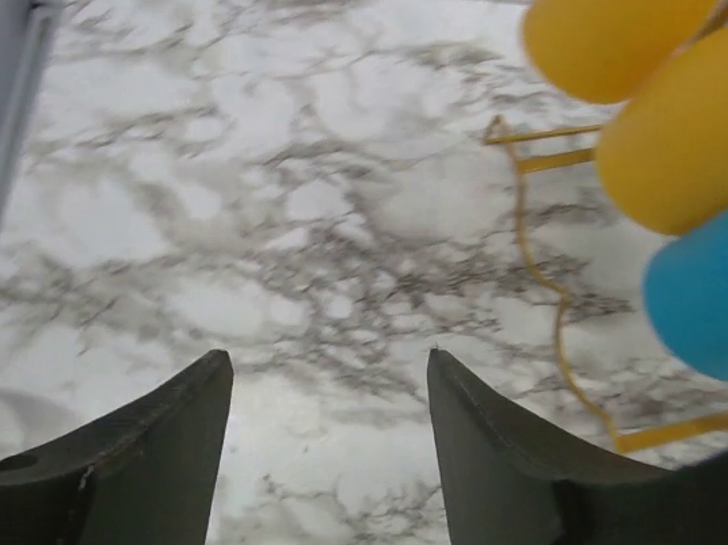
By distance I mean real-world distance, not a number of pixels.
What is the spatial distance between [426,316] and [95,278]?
276 millimetres

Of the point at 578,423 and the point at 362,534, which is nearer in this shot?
the point at 362,534

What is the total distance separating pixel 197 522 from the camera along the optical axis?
113 millimetres

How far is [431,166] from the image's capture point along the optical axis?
49.5 centimetres

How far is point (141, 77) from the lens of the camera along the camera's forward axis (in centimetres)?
50.1

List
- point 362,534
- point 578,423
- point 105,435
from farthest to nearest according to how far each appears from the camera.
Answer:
point 578,423
point 362,534
point 105,435

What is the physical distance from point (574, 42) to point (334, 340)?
26.7 centimetres

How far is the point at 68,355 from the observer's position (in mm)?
411

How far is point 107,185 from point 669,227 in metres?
0.43

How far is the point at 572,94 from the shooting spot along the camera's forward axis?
31.0 centimetres

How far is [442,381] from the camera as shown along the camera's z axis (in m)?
0.12

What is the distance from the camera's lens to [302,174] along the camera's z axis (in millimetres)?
481

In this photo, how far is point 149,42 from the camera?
516mm

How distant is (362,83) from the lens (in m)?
0.52

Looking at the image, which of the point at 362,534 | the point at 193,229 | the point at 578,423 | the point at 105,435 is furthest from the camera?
the point at 193,229

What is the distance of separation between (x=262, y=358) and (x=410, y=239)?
0.16m

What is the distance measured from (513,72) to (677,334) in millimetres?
360

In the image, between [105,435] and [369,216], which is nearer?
[105,435]

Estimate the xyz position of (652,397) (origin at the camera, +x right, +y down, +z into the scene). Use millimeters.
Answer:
(240, 105, 440)

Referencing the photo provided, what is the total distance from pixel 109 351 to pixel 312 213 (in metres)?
0.20

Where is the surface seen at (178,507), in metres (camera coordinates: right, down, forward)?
(-0.036, 0.046, 0.100)

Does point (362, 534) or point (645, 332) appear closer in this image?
point (362, 534)

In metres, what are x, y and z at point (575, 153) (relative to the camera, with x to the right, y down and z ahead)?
(0.201, -0.112, 0.511)
